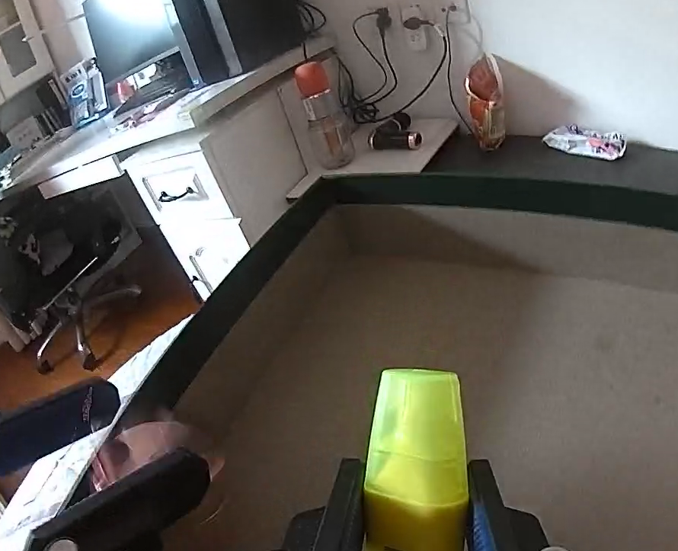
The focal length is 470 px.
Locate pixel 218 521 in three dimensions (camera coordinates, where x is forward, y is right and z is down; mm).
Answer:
(167, -52, 96)

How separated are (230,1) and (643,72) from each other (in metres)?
0.920

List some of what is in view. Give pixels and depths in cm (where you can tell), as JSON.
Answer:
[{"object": "yellow highlighter", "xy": [417, 522], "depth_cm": 8.9}, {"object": "office chair", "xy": [9, 248]}, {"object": "box", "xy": [238, 301], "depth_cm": 21.2}]

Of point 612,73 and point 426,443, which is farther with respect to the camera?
point 612,73

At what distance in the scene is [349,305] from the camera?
0.246 metres

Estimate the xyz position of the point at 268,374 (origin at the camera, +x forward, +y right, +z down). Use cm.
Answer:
(21.8, -3.4, 4.6)

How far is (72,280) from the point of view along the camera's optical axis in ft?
5.196

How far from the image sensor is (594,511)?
0.125 meters

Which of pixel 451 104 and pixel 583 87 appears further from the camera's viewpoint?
pixel 451 104

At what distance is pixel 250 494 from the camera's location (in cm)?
17.4

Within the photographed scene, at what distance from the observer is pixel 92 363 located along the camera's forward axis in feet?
5.256

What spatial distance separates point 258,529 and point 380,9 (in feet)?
3.920

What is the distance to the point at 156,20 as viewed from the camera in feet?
3.975

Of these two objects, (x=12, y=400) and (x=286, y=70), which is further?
(x=12, y=400)

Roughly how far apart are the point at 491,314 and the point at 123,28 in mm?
1574

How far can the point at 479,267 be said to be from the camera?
0.774 ft

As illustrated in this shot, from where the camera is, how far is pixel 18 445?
0.116m

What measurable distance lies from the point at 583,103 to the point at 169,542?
3.782 ft
